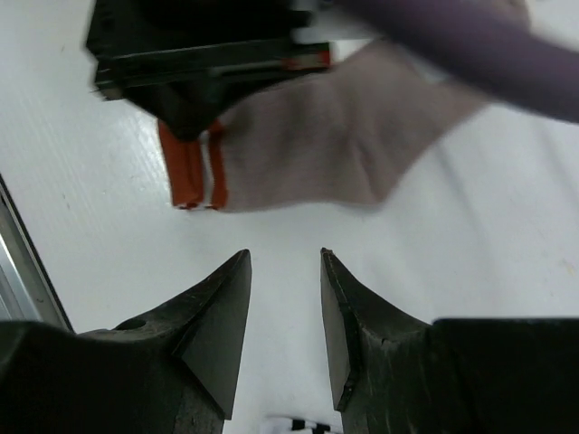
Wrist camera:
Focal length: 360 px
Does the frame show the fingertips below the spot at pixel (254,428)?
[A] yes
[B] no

[B]

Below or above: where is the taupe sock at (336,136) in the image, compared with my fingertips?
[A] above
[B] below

[A]

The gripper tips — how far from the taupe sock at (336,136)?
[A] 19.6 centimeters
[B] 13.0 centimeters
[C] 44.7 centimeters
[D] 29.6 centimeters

[B]

